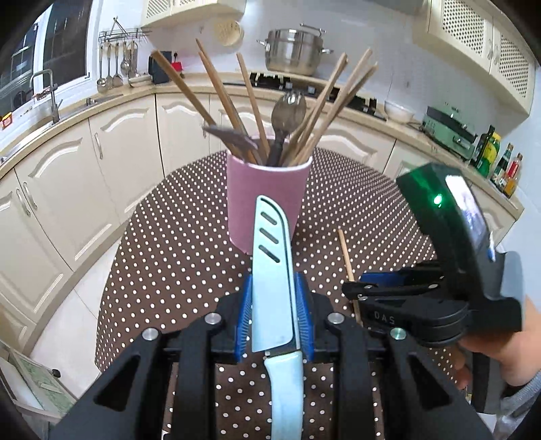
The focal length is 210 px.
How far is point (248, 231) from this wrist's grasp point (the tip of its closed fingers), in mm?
79

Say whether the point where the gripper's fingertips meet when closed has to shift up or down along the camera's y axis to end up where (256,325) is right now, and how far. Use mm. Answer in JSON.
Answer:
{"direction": "down", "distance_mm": 19}

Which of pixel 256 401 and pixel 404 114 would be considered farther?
pixel 404 114

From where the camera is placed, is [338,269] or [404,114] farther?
[404,114]

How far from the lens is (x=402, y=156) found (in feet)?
2.02

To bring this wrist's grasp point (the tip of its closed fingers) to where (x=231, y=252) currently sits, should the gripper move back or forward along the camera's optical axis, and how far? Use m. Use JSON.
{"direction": "forward", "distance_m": 0.090}

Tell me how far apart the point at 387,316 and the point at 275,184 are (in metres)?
0.12

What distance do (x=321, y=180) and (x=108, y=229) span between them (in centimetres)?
108.1

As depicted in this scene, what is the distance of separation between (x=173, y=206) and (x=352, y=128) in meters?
0.64

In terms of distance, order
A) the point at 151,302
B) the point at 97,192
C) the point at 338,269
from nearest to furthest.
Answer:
the point at 151,302, the point at 338,269, the point at 97,192

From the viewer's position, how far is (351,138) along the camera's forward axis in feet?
2.17

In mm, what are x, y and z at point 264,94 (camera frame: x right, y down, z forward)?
(-28, -494, 664)

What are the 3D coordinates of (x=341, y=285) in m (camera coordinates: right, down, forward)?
(0.074, 0.062, 0.207)

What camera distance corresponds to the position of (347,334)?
6.6 cm

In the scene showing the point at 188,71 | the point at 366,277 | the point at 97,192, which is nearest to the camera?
the point at 366,277

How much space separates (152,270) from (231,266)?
85 millimetres

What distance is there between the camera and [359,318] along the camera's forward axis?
17.3 centimetres

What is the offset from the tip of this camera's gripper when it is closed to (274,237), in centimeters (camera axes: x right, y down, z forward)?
(0.2, -2.8, 0.3)

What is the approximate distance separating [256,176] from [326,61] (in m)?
1.19

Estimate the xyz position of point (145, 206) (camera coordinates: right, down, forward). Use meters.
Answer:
(-0.178, -0.029, 0.254)

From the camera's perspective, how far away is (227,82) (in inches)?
30.69

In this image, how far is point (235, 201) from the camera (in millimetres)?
185

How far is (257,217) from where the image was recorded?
0.14 m

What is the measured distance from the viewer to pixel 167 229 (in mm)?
229

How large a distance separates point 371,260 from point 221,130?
0.734 feet

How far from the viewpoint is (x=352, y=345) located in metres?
0.06
